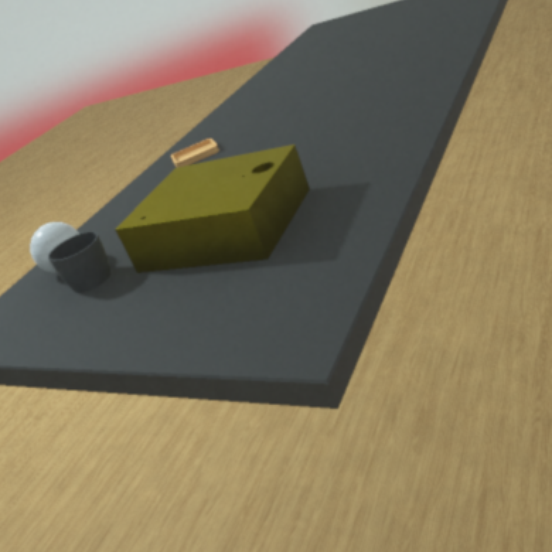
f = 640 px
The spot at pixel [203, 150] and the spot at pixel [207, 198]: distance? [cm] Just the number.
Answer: 38.7
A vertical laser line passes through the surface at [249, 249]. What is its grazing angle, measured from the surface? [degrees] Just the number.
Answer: 0
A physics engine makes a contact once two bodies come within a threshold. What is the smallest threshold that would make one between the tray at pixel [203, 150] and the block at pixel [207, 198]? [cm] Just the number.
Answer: 19.1
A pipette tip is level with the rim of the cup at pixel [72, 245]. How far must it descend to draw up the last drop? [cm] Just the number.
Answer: 4.9
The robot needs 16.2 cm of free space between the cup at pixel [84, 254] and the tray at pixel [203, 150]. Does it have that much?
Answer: Yep.
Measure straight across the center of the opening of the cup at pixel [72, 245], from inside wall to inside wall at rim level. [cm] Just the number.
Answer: 6.1
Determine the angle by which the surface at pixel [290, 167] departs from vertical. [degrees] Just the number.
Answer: 0
